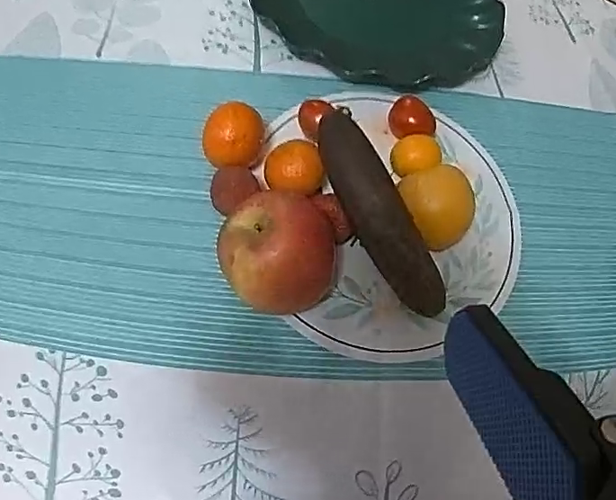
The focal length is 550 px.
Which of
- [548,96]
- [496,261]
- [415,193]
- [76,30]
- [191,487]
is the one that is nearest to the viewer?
[191,487]

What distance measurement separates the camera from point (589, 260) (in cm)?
38.0

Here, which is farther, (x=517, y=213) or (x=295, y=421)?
(x=517, y=213)

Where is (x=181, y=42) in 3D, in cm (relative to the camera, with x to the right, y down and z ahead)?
(-10.0, -16.6, 41.3)

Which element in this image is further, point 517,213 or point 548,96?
point 548,96

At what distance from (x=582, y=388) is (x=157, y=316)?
0.922 ft

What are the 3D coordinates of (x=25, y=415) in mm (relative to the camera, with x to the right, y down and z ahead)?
(-155, 101, 278)

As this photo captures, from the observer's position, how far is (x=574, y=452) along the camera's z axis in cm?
7.6

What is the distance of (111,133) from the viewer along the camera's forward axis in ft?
1.203

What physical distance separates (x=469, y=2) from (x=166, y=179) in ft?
1.079

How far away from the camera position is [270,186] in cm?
34.5

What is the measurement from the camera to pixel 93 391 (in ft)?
0.956

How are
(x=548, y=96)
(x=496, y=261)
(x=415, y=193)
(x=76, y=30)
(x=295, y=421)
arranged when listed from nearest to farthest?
(x=295, y=421), (x=415, y=193), (x=496, y=261), (x=76, y=30), (x=548, y=96)

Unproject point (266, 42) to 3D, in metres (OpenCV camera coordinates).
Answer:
(-0.031, -0.167, 0.425)

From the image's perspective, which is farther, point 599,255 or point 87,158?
point 599,255

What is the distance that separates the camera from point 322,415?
30.8 cm

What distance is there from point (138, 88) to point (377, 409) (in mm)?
281

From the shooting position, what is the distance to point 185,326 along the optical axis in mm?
318

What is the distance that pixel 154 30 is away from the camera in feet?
1.360

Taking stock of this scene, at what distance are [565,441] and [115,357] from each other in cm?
27.2

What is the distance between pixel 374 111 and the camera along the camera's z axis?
1.340ft

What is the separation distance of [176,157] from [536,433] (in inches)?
12.68

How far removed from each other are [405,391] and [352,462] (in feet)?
0.172
